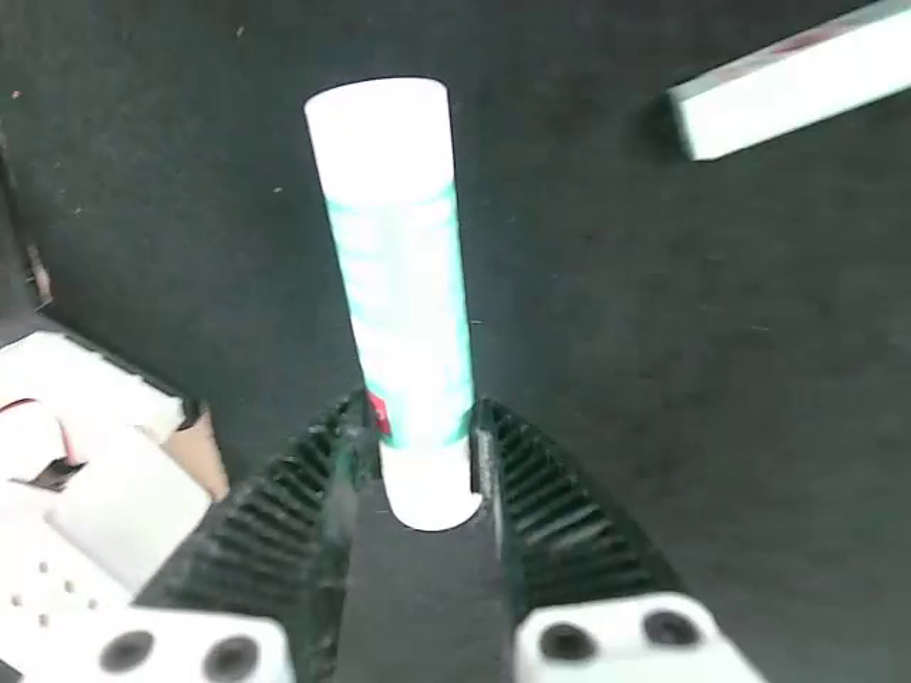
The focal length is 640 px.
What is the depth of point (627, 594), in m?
0.085
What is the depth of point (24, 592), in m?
0.196
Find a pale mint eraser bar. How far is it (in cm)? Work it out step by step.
Location: (797, 77)
Opposite edges: (781, 40), (814, 123)
Span in pixels = √((814 − 781)² + (123 − 40)²) = 89 px
Real span ≈ 2.2 cm
Distance from the camera = focal length × real span ÷ span in pixels = 640 × 2.2 ÷ 89 = 15.8 cm
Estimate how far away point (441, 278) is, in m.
0.119
